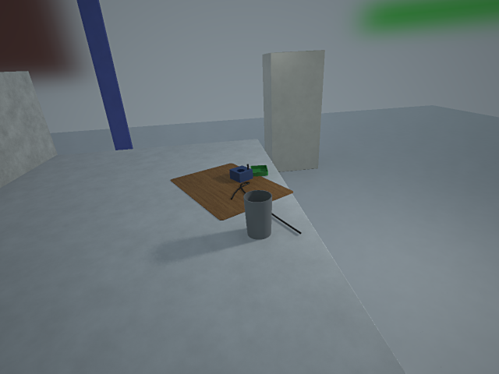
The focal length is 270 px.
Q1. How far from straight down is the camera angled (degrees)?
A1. 66 deg

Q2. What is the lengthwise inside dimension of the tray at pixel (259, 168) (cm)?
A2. 7.3 centimetres

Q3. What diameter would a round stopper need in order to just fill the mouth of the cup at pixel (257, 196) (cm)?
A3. 6.5 centimetres

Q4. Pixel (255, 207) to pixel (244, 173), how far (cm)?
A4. 37.5 centimetres

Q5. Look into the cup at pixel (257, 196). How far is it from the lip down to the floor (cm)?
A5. 10.3 centimetres

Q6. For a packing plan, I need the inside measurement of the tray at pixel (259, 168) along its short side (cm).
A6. 6.2 centimetres

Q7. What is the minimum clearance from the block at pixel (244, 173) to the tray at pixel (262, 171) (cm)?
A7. 0.9 centimetres

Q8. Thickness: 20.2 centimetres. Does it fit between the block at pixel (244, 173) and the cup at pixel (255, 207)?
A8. yep

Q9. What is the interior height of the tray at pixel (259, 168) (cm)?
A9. 1.4 centimetres

